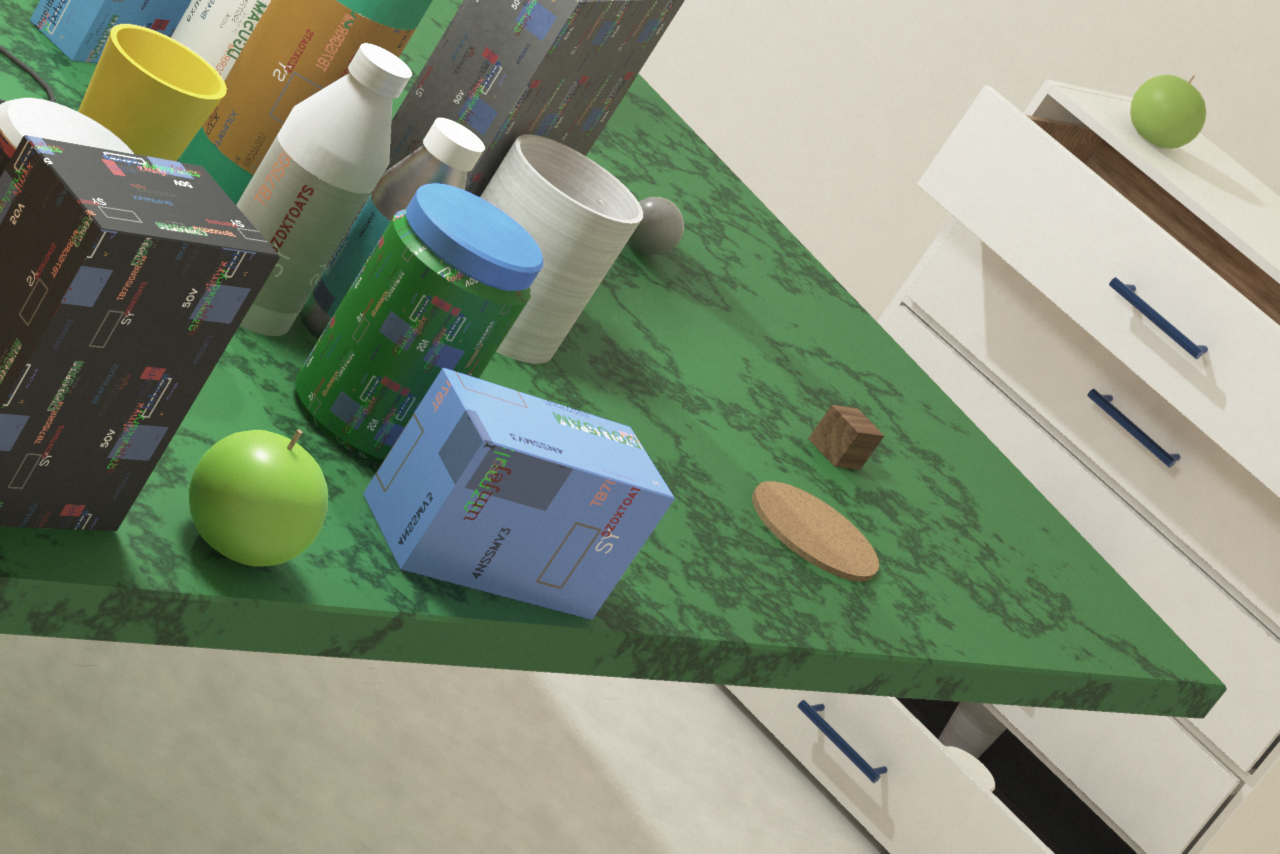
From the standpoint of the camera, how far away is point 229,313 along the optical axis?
118.7 centimetres

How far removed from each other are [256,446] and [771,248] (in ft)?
2.956

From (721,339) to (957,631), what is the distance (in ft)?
0.974

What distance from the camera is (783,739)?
304.2 centimetres

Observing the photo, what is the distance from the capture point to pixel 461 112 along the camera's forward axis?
5.365 ft

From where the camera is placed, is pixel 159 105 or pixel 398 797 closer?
pixel 159 105

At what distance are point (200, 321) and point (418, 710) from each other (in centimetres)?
155.2

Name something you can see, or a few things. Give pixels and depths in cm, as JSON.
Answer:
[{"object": "box", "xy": [108, 321], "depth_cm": 114.5}, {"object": "jar", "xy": [417, 316], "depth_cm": 139.5}]

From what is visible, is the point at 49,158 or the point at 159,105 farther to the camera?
the point at 159,105

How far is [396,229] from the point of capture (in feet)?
4.603

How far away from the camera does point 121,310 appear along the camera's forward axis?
3.758 feet

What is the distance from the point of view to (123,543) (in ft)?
4.046

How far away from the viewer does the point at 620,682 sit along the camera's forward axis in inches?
117.31

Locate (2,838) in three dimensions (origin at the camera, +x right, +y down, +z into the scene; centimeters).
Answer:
(-49.4, 31.9, 218.6)

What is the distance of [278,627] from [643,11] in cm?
56.2

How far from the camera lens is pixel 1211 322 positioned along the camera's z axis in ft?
9.097

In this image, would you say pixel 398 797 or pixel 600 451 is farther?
pixel 398 797

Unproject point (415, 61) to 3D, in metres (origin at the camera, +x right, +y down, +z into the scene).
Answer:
(-0.159, -0.259, 2.001)
